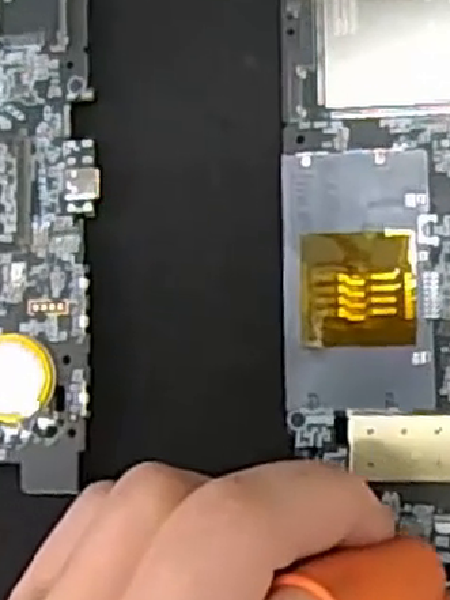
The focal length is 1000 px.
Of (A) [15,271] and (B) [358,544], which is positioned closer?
(B) [358,544]

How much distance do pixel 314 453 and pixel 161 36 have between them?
0.104m

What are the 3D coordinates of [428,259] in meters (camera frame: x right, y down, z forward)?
(0.044, -0.009, 0.220)

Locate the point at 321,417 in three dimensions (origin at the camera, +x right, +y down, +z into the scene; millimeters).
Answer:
(21, 26, 222)

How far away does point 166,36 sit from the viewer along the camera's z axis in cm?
23.6

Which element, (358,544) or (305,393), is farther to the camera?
(305,393)

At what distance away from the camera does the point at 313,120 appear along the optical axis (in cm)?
22.5

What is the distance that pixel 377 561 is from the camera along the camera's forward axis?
0.619ft

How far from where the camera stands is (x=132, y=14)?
236 mm

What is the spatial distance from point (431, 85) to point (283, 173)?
0.038 metres

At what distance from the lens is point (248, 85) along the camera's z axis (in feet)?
0.765

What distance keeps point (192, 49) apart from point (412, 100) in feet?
0.175

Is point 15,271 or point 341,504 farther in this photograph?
point 15,271

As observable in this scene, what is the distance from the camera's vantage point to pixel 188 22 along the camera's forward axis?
23.6 cm

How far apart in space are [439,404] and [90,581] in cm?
8.6

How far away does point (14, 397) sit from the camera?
0.754 ft

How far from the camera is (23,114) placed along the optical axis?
23.5 centimetres

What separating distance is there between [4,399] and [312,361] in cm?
7.1

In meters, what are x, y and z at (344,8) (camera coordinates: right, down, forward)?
(0.027, -0.065, 0.222)

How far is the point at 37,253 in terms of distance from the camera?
0.233m

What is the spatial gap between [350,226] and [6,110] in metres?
0.086
